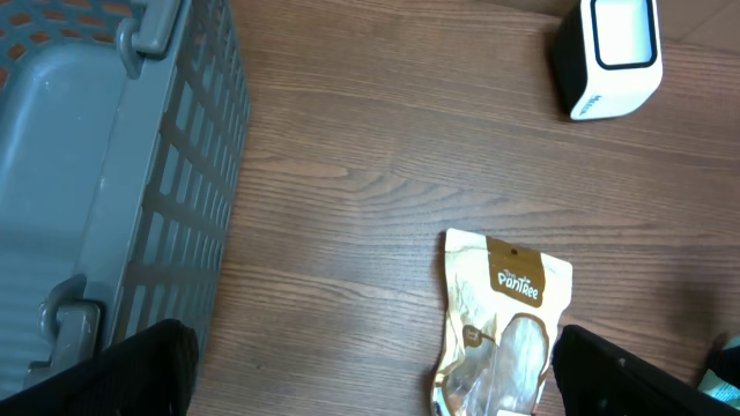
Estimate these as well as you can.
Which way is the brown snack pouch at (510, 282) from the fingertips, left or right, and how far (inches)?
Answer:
right 5
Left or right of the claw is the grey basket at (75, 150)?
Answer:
left
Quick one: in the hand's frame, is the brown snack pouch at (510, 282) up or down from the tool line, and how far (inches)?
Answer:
down 6
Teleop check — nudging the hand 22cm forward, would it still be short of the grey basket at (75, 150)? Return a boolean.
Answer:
true
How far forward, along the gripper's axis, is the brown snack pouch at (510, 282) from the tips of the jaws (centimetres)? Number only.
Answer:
23
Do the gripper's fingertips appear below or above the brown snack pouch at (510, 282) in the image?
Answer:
below
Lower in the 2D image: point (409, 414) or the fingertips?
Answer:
point (409, 414)
